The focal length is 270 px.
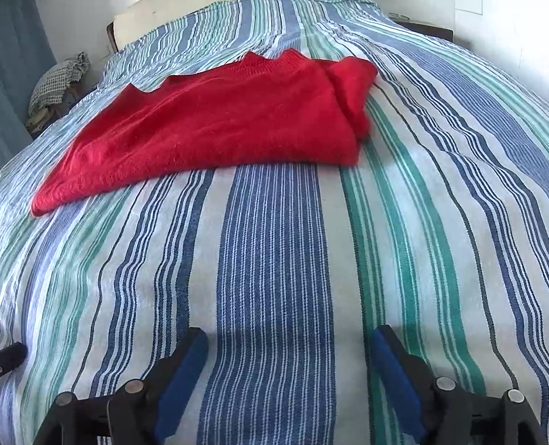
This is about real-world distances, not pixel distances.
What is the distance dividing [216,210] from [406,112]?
164mm

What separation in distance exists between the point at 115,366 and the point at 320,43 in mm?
527

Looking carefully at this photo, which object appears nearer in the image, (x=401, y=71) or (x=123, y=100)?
(x=401, y=71)

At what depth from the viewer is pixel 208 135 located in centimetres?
17.4

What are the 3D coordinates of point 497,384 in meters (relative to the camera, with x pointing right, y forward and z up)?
(0.077, 0.054, -0.052)

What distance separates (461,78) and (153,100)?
38.0 centimetres

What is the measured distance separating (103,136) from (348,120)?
0.248 meters

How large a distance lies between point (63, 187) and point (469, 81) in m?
0.444

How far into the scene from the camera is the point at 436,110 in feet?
0.594

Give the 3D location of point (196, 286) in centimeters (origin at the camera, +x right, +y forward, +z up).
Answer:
(-3.4, 11.0, -2.7)

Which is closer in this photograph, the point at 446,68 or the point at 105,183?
the point at 105,183

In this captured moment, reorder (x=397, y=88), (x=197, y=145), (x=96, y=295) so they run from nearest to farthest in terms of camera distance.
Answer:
(x=96, y=295) → (x=197, y=145) → (x=397, y=88)

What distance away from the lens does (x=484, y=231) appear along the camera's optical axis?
95 mm

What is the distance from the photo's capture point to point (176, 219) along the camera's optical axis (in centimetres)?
14.0

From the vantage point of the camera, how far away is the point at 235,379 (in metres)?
0.083

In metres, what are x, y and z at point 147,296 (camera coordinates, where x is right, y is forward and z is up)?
(-0.059, 0.109, -0.032)

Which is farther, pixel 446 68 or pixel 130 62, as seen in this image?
pixel 130 62

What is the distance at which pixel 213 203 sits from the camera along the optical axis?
14.3cm

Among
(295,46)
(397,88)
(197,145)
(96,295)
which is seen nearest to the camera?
(96,295)

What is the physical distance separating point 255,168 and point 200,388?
12.2 cm

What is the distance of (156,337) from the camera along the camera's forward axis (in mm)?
96

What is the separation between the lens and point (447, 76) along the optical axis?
0.735ft

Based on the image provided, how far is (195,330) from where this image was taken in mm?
90
